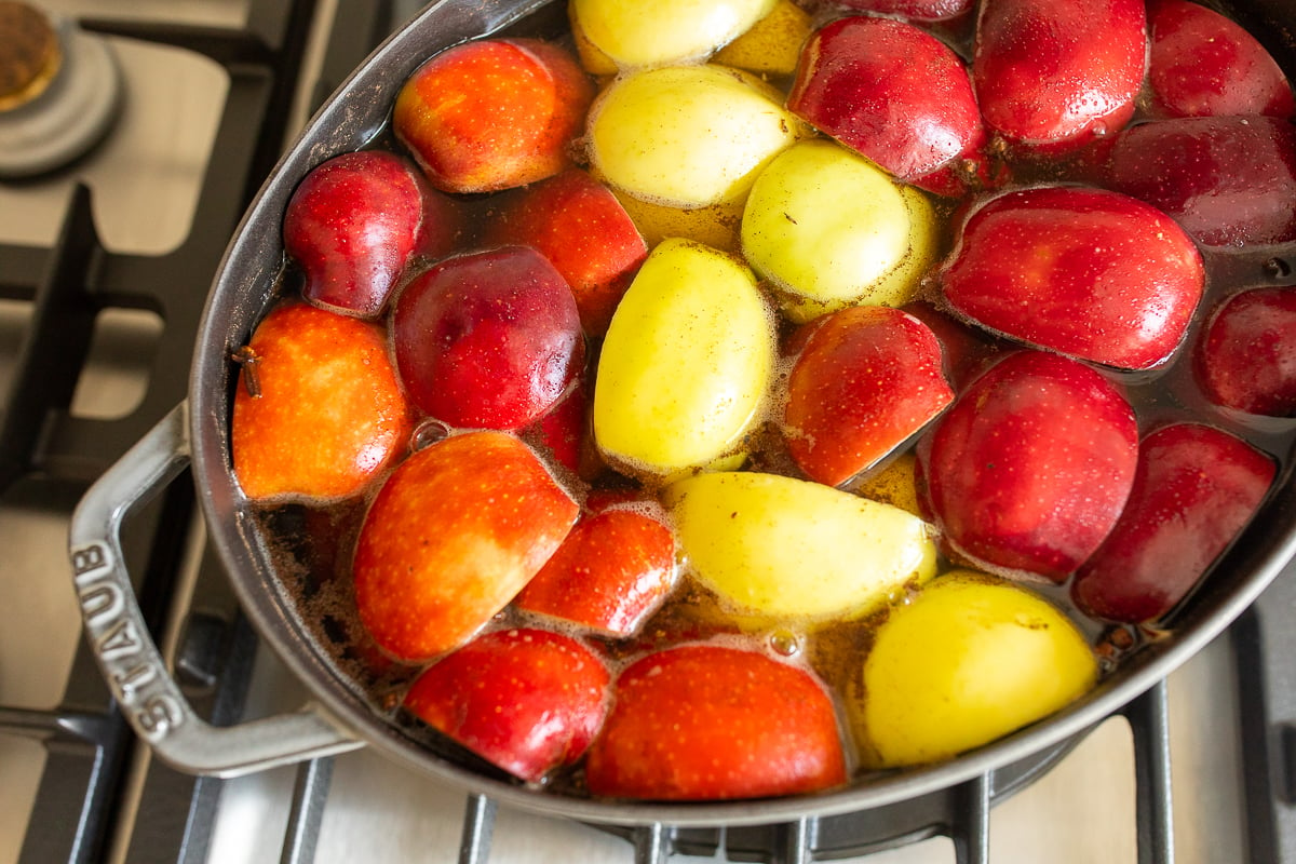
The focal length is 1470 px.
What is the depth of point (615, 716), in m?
0.403
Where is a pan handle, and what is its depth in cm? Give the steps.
Pixel: (138, 648)
Opposite edges: (97, 482), (238, 772)
Span in pixels = √((238 − 97)² + (772 − 482)²) = 322 px
Physical span ≈ 8.4 cm
Distance from the camera = focal length × physical span / span in pixels = 1470 × 8.4 / 322 = 38.3 cm
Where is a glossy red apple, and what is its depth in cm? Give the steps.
Pixel: (715, 729)
Opposite edges: (598, 734), (835, 727)
Span in pixels = √((835 − 598)² + (734 − 727)²) = 237 px
Physical span ≈ 6.3 cm
Distance from the camera = focal length × physical span / span in pixels = 1470 × 6.3 / 237 = 39.1 cm
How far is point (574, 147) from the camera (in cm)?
47.7
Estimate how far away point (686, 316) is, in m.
0.429
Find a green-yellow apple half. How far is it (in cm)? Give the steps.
Pixel: (796, 547)
Opposite edges: (676, 524), (933, 572)
Span in pixels = √((933 − 676)² + (572 − 524)²) = 261 px
Physical span ≈ 7.4 cm
Distance from the camera = focal length × physical span / span in pixels = 1470 × 7.4 / 261 = 41.7 cm
